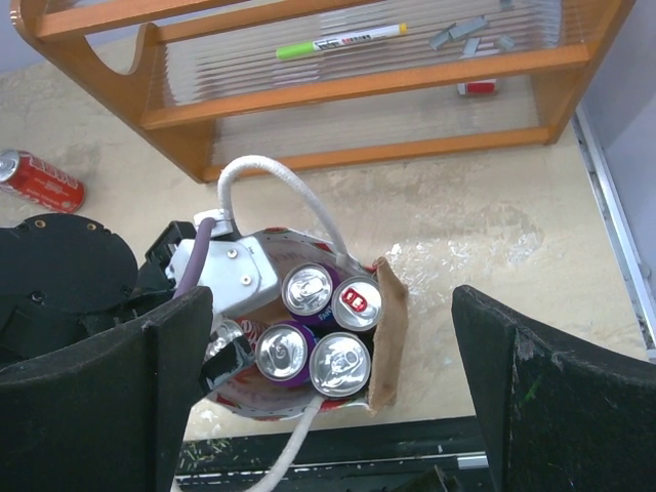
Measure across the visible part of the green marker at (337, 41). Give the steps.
Real size ~ 14.2 cm
Edges: (276, 55), (406, 27)
Apparent size = sqrt((406 - 276)**2 + (55 - 27)**2) = 133 px
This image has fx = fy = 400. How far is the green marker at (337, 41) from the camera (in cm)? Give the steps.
Distance from the camera = focal length * real size / apparent size = 400 * 14.2 / 133 = 42.7 cm
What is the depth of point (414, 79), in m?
0.40
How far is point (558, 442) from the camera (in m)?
0.08
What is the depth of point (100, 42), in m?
0.75
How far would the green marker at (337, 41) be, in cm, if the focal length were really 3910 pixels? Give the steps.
Distance from the camera = focal length * real size / apparent size = 3910 * 14.2 / 133 = 417.5 cm
